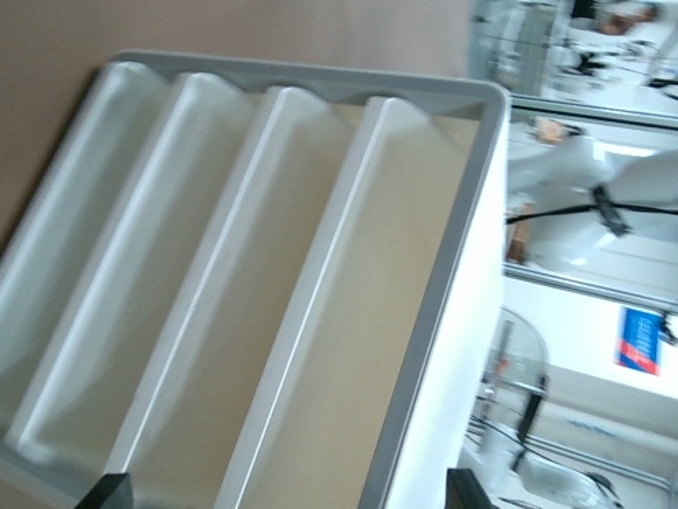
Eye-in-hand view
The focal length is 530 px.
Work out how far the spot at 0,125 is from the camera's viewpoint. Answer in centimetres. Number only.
32.7
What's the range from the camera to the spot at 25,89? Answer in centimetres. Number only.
33.8
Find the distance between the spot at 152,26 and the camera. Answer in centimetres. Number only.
42.7
